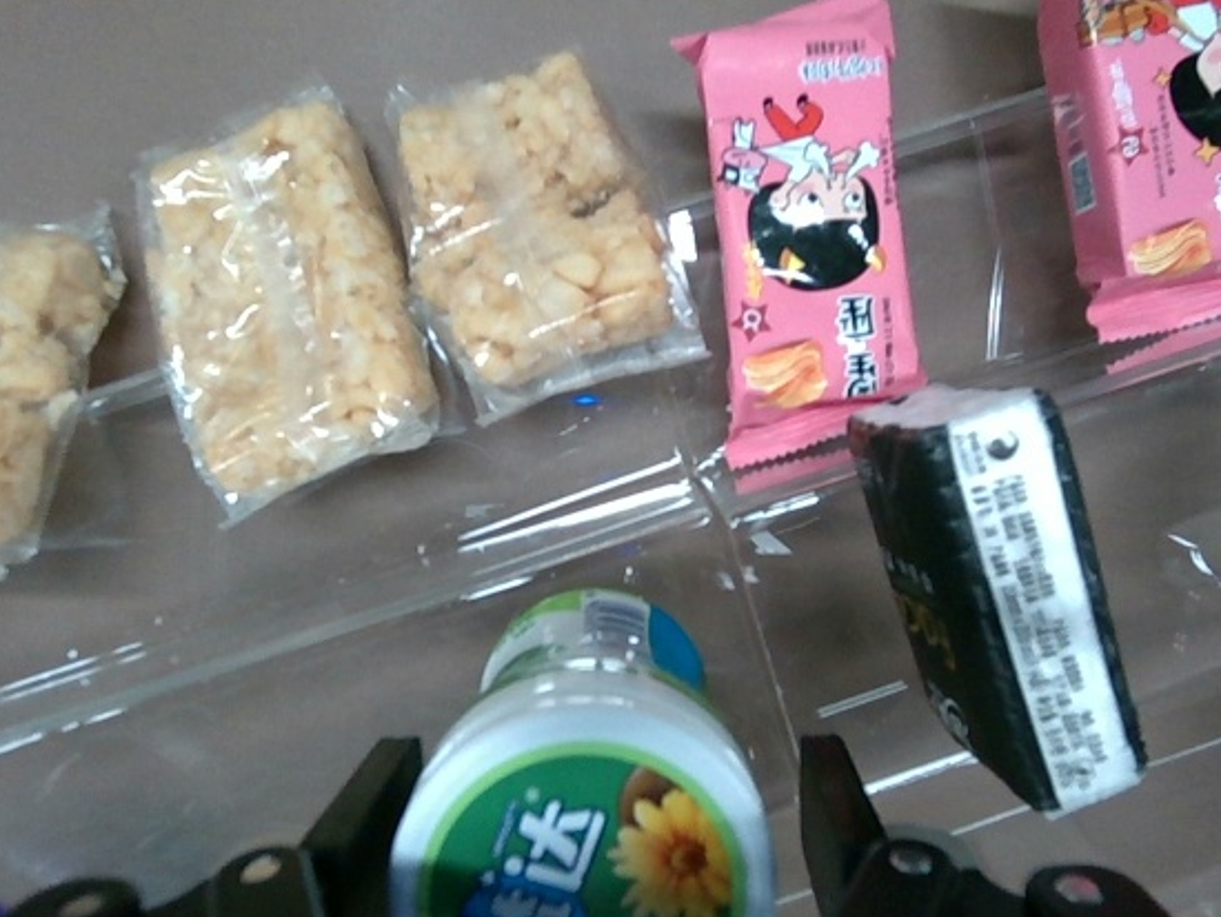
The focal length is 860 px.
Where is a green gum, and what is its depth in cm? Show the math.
Position in the image: (584, 833)
Endpoints: (414, 794), (758, 794)
Apparent size = 758 − 414 = 344 px
Physical size ≈ 4.8 cm
Distance from the camera = focal length × physical size / apparent size = 860 × 4.8 / 344 = 12.0 cm
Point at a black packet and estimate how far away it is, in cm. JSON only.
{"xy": [993, 591], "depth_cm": 14.8}
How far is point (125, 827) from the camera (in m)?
0.280
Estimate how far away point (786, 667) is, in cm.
28.8
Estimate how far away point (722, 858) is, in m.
0.118
